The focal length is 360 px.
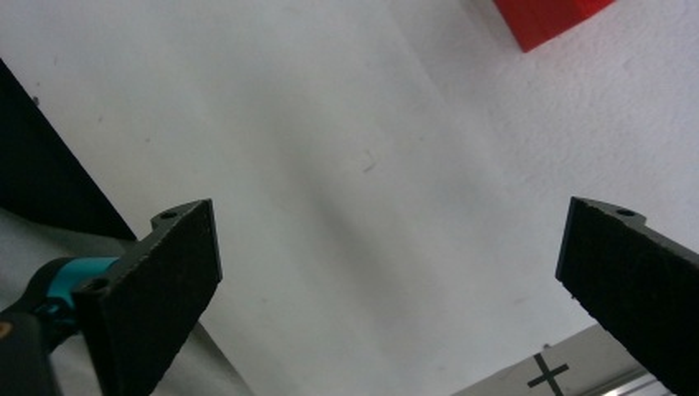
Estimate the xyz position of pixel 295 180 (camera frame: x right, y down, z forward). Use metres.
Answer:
(-0.021, -0.007, 0.141)

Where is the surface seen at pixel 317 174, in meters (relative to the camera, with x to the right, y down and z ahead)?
(-0.012, -0.009, 0.140)

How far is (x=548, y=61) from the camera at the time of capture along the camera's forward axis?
0.425 feet

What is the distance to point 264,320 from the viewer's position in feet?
0.499

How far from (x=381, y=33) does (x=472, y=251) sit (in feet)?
0.296

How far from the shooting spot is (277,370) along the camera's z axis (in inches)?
6.13

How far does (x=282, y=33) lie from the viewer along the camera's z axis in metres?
0.132

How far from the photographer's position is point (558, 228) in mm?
140

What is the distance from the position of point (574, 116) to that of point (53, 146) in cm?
20.7

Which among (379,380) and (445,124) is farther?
(379,380)

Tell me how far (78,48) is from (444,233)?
15.9 cm

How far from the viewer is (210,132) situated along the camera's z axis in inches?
5.49

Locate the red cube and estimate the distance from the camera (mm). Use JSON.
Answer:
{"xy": [551, 18], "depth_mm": 108}

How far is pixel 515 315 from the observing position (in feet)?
0.482

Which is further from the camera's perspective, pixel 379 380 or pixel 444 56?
pixel 379 380

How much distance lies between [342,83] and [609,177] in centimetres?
10.7

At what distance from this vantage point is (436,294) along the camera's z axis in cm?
14.7
